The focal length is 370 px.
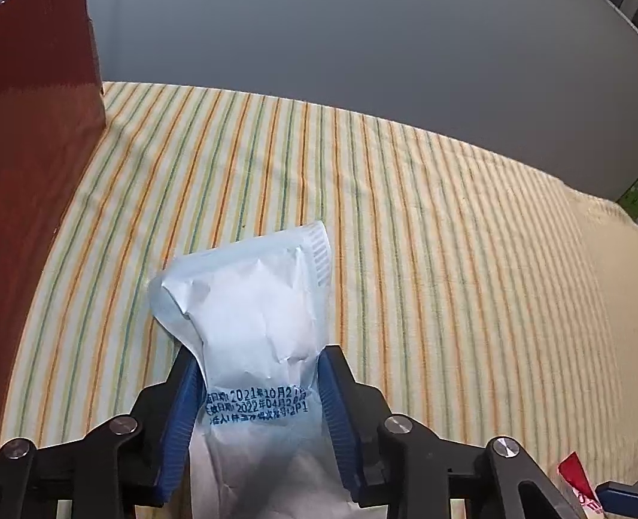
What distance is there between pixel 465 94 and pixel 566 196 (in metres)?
0.296

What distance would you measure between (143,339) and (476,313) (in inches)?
5.67

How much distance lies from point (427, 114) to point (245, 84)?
276mm

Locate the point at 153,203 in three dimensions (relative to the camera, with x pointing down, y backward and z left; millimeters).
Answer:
(-25, -147, 71)

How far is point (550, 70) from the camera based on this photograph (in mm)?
432

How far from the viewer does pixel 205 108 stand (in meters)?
0.188

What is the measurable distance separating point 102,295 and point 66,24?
0.115 metres

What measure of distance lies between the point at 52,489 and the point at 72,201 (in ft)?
0.421

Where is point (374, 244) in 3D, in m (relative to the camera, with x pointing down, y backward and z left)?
(-0.007, -0.167, -0.026)

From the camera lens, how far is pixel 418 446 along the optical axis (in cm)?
7.0

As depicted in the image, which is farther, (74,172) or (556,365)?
(556,365)

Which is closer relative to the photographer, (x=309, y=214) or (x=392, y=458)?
(x=392, y=458)

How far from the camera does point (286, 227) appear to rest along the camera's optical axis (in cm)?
15.9

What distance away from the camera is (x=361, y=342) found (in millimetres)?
140

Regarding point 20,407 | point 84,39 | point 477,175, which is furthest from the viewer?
point 477,175

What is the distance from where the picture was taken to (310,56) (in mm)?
443

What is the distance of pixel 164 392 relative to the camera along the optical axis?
8.4 cm

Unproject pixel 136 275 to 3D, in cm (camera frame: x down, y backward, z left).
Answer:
(0.6, -12.9, 7.0)

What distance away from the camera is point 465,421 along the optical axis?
13.3 cm

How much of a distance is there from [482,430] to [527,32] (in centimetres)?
51.8

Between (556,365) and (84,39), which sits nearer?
(84,39)

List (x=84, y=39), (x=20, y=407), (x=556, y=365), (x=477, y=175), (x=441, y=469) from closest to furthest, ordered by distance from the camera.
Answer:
(x=441, y=469) < (x=20, y=407) < (x=84, y=39) < (x=556, y=365) < (x=477, y=175)

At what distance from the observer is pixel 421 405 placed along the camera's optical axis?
13.2 cm
